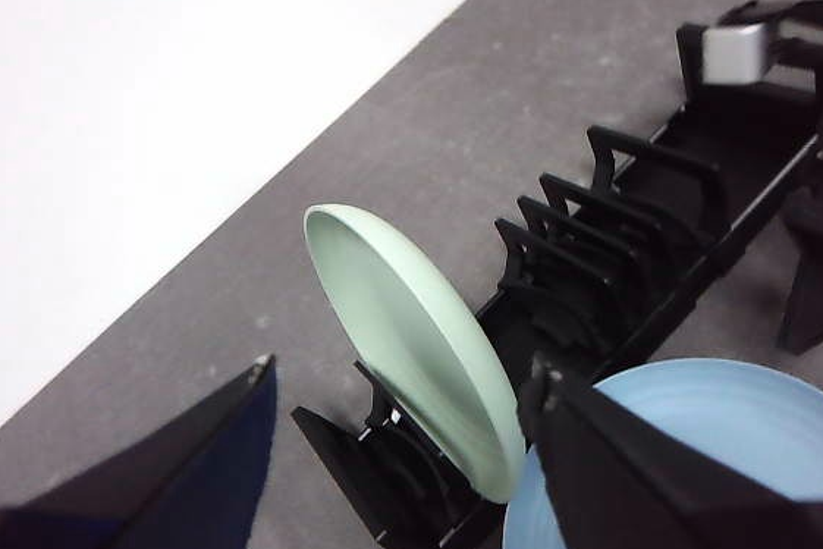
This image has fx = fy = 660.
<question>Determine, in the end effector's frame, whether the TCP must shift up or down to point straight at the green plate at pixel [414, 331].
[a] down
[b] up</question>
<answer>a</answer>
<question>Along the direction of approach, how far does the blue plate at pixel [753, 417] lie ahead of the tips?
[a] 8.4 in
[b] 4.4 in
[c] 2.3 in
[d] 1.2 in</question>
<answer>a</answer>
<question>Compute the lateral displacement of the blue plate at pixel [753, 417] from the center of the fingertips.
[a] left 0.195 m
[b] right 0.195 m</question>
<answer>b</answer>
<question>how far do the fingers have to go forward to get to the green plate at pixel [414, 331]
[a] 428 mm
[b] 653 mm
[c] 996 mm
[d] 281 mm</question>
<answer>d</answer>
